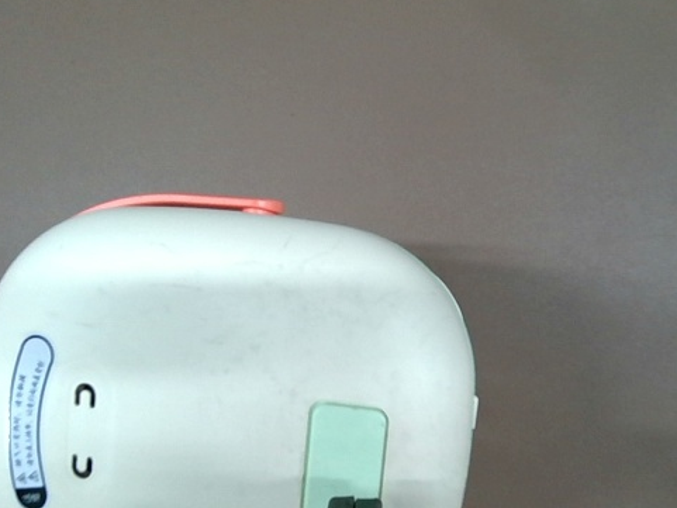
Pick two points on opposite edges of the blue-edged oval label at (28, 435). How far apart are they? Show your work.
Real size ≈ 6.2 cm
Edge pixels: (25, 505), (33, 335)
Size in the image = √((33 − 25)² + (505 − 335)²) = 170 px
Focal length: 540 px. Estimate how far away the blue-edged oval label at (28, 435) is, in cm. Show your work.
Distance from the camera = focal length × real size / size in the image = 540 × 6.2 / 170 = 19.7 cm
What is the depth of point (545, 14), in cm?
33.0
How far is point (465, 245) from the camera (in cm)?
34.8
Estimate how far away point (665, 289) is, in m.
0.332
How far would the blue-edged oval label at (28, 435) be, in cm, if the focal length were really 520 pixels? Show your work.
Distance from the camera = focal length × real size / size in the image = 520 × 6.2 / 170 = 19.0 cm
